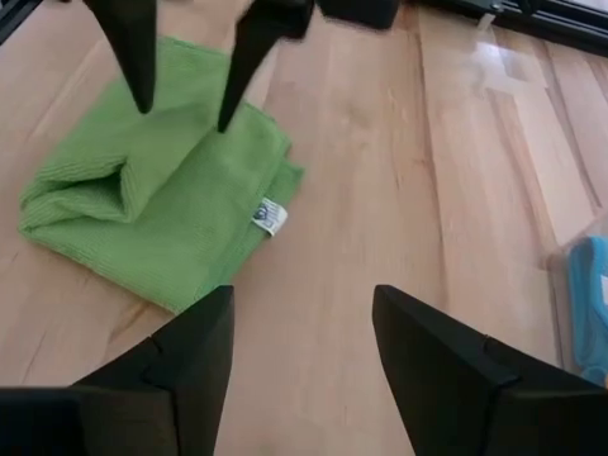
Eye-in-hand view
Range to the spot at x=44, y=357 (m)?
0.177 meters.
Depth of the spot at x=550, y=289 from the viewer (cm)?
28.8 centimeters.
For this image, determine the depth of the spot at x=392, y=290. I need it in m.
0.104 meters.
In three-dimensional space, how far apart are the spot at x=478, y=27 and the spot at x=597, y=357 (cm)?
38.5 centimeters.
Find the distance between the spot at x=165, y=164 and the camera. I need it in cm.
22.2 centimeters.
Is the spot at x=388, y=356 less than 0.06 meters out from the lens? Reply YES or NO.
NO.
